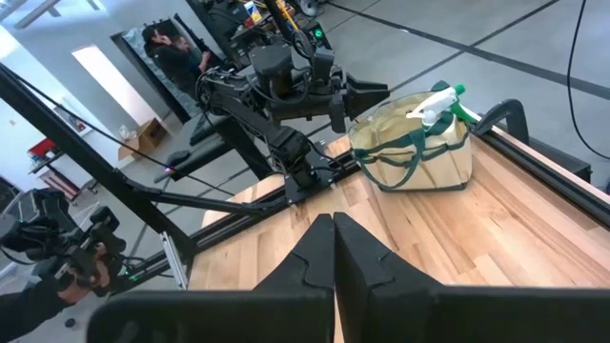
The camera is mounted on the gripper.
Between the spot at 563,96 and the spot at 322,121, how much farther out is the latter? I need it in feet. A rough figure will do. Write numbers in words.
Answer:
Four feet.
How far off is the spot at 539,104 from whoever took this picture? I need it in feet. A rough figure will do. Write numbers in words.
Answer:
Six feet.
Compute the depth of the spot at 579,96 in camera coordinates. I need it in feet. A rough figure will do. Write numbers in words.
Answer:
Five feet.
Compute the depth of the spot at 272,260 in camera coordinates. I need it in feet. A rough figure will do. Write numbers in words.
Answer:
Two feet.
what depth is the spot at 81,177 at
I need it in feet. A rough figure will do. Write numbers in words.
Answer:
Seventeen feet.
